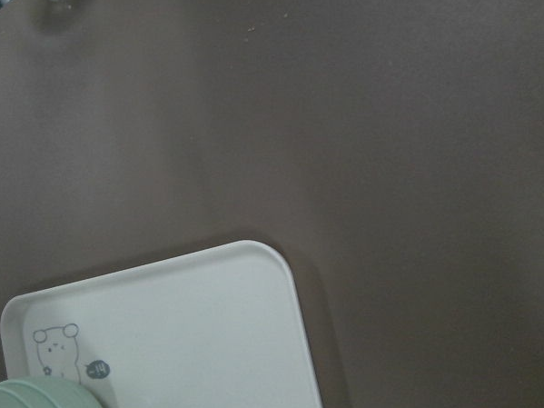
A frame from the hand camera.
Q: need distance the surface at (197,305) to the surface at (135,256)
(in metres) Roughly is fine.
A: Roughly 0.07 metres.
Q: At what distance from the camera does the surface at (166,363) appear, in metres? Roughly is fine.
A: Roughly 0.34 metres.
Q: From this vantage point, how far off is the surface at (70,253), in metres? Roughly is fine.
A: Roughly 0.38 metres.
